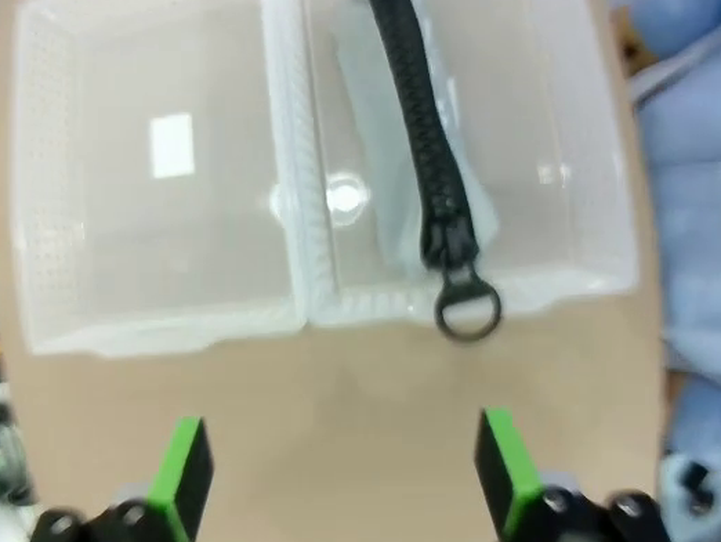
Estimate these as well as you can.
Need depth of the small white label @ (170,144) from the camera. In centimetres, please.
37.6

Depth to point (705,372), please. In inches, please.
14.4

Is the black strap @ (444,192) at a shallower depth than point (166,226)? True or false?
true

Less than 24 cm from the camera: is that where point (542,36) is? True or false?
false

